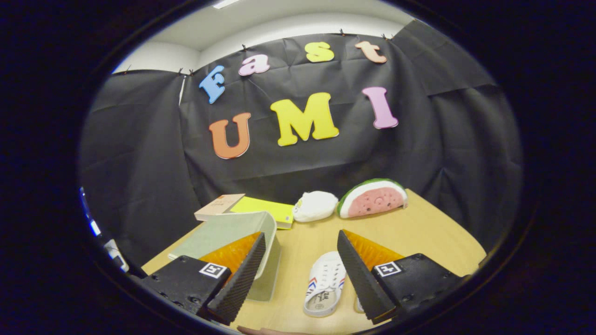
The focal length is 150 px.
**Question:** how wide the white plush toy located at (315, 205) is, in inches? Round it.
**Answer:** The true width of the white plush toy located at (315, 205) is 7 inches.

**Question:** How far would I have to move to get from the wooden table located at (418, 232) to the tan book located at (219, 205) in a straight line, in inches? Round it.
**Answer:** The wooden table located at (418, 232) and the tan book located at (219, 205) sit about 31 inches from each other.

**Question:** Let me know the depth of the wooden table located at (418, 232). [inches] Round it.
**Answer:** The picture puts the wooden table located at (418, 232) at a depth of 13 inches.

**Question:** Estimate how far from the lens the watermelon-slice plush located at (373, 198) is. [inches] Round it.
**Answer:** The picture puts the watermelon-slice plush located at (373, 198) at a depth of 20 inches.

